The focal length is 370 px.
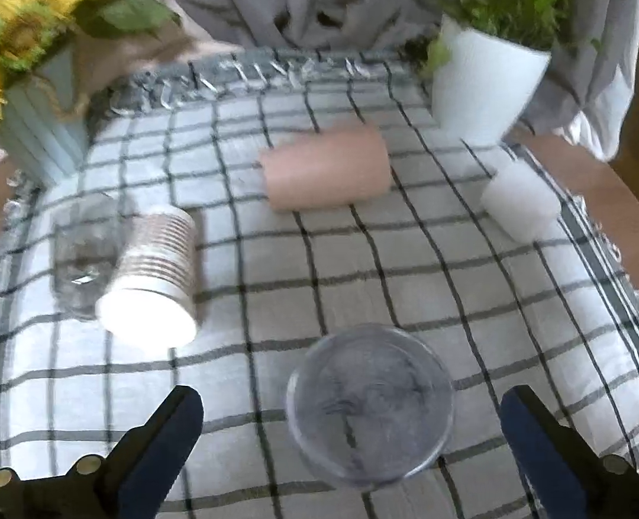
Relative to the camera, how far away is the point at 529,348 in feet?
0.868

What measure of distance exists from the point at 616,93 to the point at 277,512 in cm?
68.5

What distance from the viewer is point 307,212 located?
13.54 inches

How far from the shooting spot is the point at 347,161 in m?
0.304

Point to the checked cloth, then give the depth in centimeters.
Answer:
[297,263], 30.8 centimeters

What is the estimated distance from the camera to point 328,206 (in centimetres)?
34.8

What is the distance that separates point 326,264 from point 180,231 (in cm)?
12.4

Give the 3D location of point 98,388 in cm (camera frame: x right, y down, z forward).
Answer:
(-17.7, 9.7, 23.6)

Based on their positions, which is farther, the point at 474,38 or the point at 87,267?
the point at 474,38

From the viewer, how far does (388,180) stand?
1.034 ft

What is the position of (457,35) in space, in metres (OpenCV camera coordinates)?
(0.146, -0.253, 0.328)

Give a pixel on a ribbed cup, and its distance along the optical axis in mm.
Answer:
(155, 274), 223 mm

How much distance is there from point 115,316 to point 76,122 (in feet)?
0.936

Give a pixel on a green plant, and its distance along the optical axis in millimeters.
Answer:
[486,79], 347 millimeters

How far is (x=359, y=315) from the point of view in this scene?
0.282 meters

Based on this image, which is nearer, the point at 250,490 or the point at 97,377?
the point at 250,490

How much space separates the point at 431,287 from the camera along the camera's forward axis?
0.979ft

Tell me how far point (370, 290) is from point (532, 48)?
36.3 centimetres

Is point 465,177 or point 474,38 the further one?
point 465,177

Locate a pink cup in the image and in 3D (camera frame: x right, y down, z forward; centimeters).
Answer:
[326, 168], at (0.6, -7.8, 30.5)

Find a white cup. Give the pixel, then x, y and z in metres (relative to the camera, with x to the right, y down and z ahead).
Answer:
[522,197], at (0.187, -0.061, 0.299)

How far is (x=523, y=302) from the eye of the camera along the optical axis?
0.291m

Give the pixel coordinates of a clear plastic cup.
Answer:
(371, 408)
